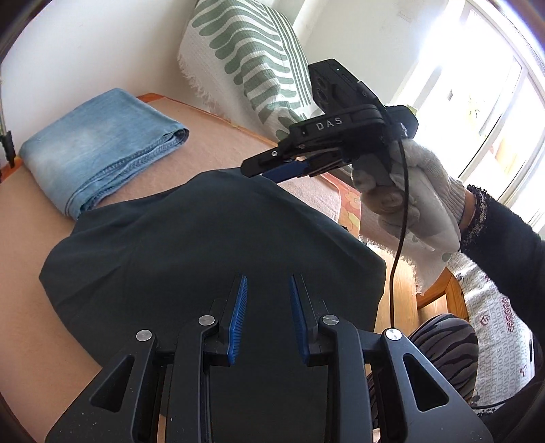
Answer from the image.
Which one's further back, the surface at (128, 213) or the surface at (431, 129)?
a) the surface at (128, 213)
b) the surface at (431, 129)
b)
I need to know which of the surface at (332, 122) and the surface at (411, 74) is farther from the camera.
a) the surface at (332, 122)
b) the surface at (411, 74)
b)
Is the distance from the camera to the surface at (251, 81) greater than the distance to the surface at (394, 90)?
a) No
b) Yes
a)
Estimate the distance between the camera and the surface at (356, 125).
a) 0.063 m
b) 0.137 m
b)
how far the surface at (431, 129) from the surface at (356, 125)
a) 1.469 m
b) 2.972 m
a)
How far apart are the surface at (411, 74) and the surface at (394, 90) in real space, point to point?
a) 0.175 m
b) 0.302 m
c) 0.521 m
d) 0.101 m
a)
Determine the distance from the surface at (332, 122) to the surface at (251, 81).
a) 0.417 m
b) 0.252 m
a)
